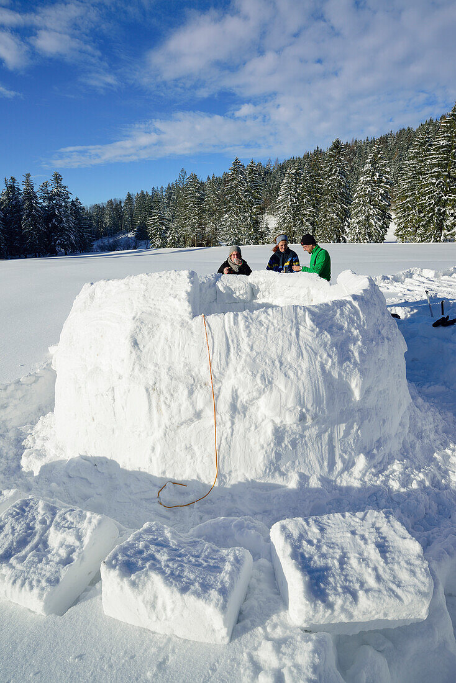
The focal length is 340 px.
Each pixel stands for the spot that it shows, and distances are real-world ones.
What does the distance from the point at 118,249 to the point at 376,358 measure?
63.3 m

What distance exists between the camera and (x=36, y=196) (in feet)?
108

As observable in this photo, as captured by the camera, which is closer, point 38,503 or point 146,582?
point 146,582

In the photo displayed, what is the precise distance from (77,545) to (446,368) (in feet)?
19.7

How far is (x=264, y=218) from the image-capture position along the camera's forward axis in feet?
188

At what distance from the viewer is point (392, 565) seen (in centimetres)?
199

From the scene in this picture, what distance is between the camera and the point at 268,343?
3.13m

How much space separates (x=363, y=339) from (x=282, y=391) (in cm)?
108

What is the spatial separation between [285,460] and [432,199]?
29.9 meters

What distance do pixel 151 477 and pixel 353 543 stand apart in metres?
1.82

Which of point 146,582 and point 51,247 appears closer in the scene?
point 146,582

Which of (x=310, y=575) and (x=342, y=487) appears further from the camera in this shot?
(x=342, y=487)

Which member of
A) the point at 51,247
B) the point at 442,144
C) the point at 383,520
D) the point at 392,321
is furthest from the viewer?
the point at 51,247

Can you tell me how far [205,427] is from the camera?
3.09m

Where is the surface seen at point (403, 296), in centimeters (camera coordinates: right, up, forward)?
(545, 140, 1071)

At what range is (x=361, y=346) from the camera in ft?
11.1

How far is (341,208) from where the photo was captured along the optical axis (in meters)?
30.2

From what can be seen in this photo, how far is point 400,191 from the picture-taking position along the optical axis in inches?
1222

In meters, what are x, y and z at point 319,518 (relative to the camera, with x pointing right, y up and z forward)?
(0.62, -1.19, 2.32)

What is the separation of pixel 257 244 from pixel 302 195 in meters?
5.85

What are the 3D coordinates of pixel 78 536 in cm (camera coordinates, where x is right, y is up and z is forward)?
(-93, -122, 215)

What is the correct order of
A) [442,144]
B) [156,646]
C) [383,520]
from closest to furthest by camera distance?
[156,646] → [383,520] → [442,144]

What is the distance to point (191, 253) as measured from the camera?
26.9m
